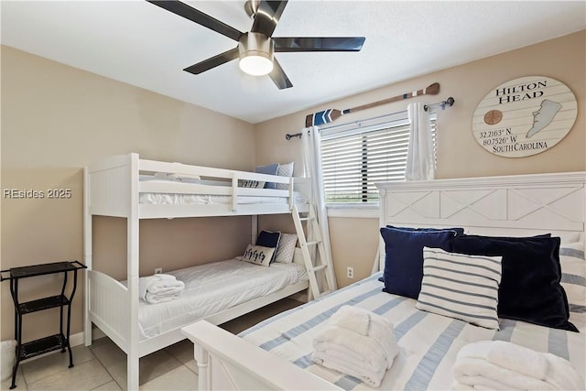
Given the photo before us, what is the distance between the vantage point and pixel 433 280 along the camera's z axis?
4.99ft

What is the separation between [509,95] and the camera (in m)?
2.10

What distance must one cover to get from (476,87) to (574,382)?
2.18m

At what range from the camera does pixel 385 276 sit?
5.95ft

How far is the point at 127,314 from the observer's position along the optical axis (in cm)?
181

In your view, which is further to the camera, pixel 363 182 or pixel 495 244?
pixel 363 182

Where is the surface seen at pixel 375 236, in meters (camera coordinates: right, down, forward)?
(0.84, 0.42, 2.81)

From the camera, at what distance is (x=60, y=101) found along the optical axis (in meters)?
2.30

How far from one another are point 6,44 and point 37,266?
1.67m

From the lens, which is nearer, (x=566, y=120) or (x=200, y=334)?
(x=200, y=334)

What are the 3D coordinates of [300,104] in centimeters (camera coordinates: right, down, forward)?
(9, -108, 330)

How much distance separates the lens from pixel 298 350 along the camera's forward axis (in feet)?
3.60

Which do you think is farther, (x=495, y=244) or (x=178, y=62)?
(x=178, y=62)

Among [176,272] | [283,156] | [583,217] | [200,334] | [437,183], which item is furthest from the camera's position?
[283,156]

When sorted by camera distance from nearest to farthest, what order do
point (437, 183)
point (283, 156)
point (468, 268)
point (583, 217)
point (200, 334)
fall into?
1. point (200, 334)
2. point (468, 268)
3. point (583, 217)
4. point (437, 183)
5. point (283, 156)

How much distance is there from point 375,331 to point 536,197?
1.69 m

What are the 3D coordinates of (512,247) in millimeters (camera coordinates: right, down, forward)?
(1180, 281, 1490)

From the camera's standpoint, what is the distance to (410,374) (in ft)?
3.16

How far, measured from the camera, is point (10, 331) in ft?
6.81

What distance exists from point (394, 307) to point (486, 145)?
155 centimetres

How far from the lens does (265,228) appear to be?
3771 millimetres

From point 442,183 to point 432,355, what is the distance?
1537mm

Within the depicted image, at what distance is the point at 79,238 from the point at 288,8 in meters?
2.46
